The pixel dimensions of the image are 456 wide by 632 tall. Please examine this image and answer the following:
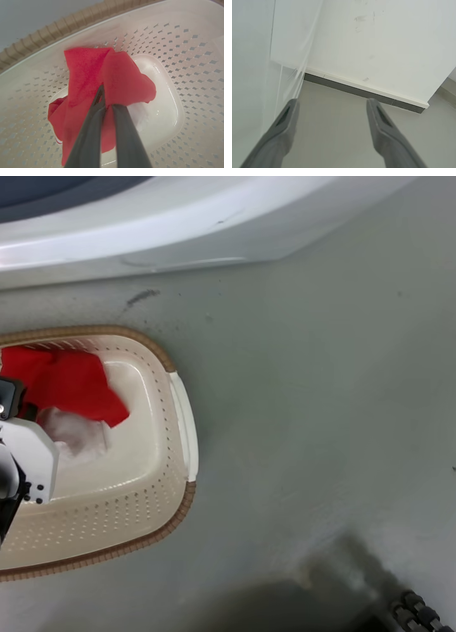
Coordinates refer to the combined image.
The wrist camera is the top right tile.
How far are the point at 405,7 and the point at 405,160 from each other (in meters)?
0.761

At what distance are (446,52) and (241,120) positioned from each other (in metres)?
0.860

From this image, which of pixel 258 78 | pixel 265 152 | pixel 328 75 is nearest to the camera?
pixel 265 152

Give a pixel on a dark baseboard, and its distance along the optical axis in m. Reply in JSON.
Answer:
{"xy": [365, 92], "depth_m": 0.922}

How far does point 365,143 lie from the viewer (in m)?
0.677

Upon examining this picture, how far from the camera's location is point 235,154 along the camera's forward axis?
0.269 metres

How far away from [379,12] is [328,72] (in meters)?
0.357

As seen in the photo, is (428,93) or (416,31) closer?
(416,31)

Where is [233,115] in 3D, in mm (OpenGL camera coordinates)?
(-150, -43, -216)

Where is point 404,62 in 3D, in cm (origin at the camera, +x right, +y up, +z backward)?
(28.5, 9.9, -83.5)

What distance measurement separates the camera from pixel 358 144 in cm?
66.2

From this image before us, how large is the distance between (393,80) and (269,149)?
33.96 inches

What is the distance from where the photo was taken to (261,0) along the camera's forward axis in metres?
0.140

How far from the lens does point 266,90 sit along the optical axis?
7.77 inches

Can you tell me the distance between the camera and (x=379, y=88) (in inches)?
36.02

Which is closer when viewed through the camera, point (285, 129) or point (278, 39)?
point (285, 129)

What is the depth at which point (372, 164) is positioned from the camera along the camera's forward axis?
0.608 m

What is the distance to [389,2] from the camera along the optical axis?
709 millimetres
